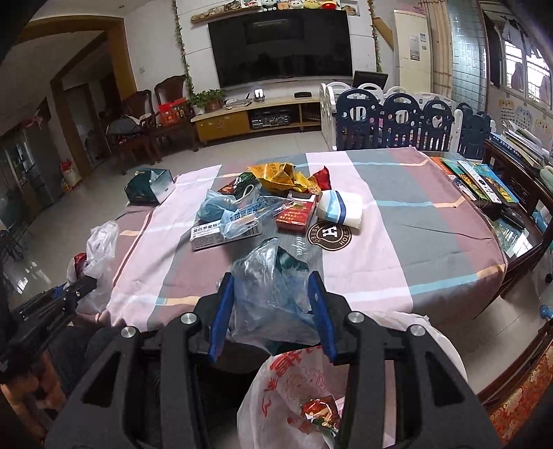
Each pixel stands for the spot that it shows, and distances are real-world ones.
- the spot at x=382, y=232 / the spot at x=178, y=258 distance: 38.3 cm.
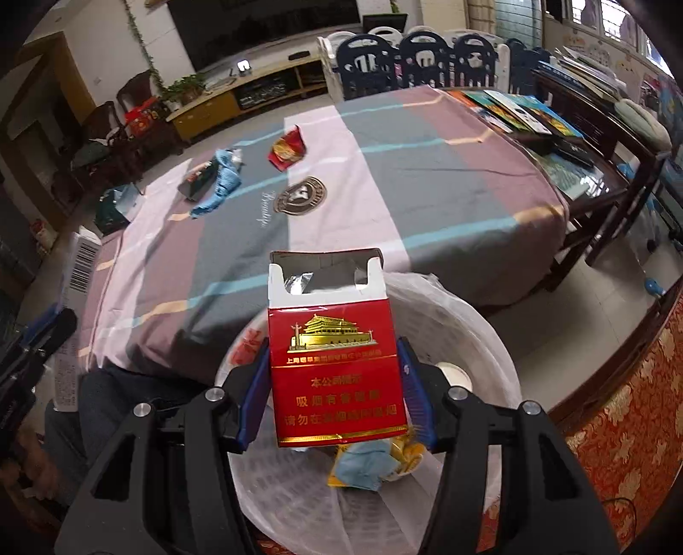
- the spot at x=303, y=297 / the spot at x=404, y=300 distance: 15.4 cm.
